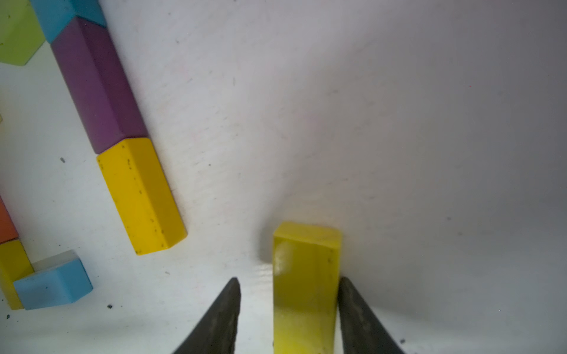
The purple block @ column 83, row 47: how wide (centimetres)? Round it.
Just about 3cm.
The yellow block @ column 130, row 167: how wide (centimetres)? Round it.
Just about 3cm.
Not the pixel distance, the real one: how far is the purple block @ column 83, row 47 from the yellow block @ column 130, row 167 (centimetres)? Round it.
6cm or so.
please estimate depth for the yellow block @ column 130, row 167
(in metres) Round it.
Around 0.10m.
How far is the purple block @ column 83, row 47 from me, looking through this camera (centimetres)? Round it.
About 10cm from the camera.
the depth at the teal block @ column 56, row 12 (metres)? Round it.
Estimated at 0.10m.
